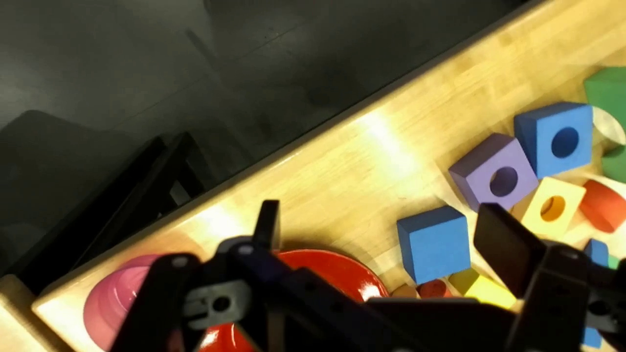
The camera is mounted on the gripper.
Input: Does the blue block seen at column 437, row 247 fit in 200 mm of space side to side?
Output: yep
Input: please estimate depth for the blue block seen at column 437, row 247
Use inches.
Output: I'd say 17.3 in.
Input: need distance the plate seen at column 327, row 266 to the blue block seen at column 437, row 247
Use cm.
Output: Somewhere around 13.6 cm.
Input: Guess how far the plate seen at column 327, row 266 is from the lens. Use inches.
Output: Approximately 17.5 in.
